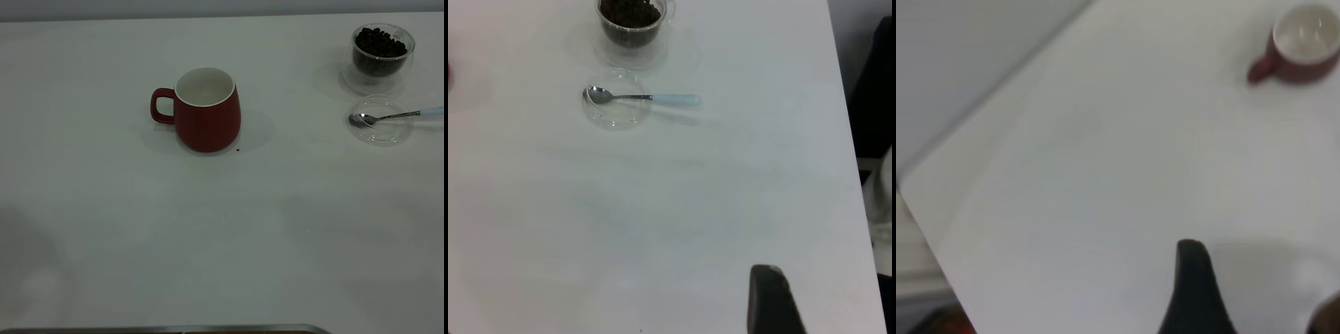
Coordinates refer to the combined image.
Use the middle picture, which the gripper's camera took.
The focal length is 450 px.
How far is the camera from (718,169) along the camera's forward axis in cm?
53.9

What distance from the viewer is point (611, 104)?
0.570 meters

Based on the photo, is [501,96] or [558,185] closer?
[558,185]

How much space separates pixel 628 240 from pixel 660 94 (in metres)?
0.207

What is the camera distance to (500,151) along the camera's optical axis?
516mm

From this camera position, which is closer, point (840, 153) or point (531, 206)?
point (531, 206)

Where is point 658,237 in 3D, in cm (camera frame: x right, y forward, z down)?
(-1.2, 48.4, 7.6)

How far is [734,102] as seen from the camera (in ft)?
1.953

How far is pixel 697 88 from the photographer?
1.970ft

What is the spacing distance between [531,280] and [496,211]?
0.086 metres

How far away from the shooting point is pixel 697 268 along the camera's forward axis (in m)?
0.472

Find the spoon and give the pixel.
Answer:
(643,98)

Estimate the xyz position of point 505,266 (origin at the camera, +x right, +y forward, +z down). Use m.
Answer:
(-0.162, 0.449, 0.098)

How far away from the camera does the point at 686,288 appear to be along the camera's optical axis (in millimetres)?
459

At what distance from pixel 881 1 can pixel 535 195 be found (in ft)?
2.236

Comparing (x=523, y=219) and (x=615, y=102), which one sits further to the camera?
(x=615, y=102)

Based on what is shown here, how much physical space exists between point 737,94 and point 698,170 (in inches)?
5.26

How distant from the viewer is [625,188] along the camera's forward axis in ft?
1.675
